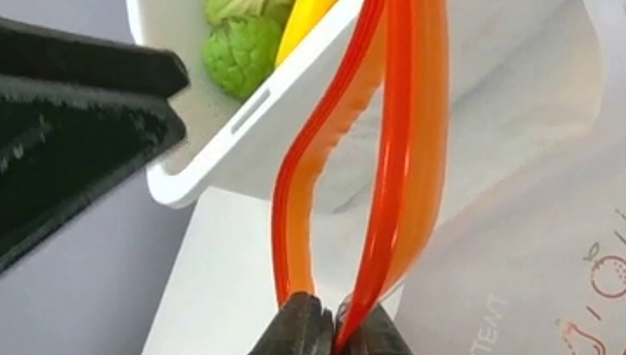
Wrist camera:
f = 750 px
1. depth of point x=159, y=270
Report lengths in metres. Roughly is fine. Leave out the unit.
0.79
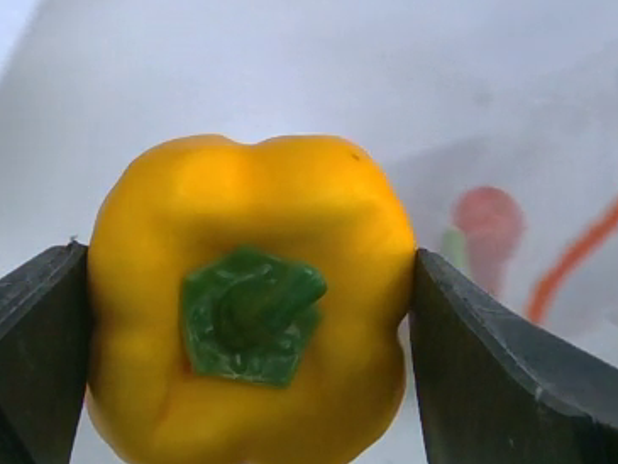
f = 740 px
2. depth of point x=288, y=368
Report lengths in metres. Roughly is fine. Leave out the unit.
0.13
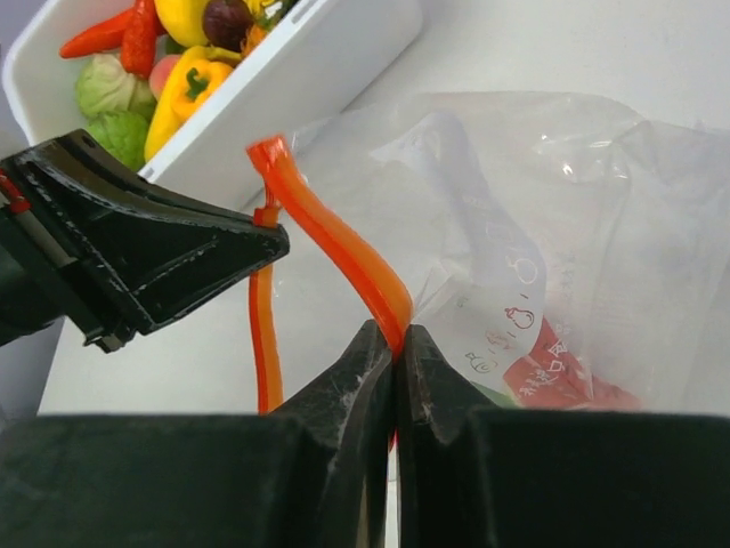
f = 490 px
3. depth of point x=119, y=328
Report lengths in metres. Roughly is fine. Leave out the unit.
0.25
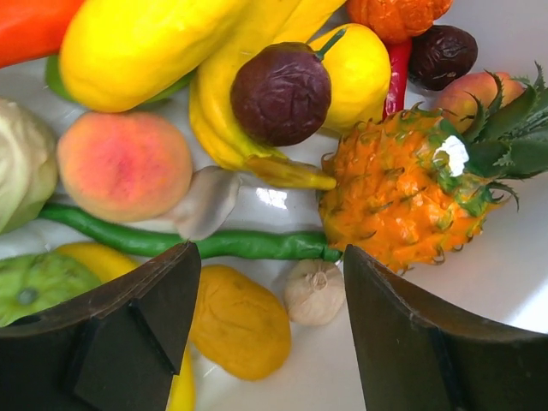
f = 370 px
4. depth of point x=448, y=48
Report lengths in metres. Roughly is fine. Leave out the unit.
0.26
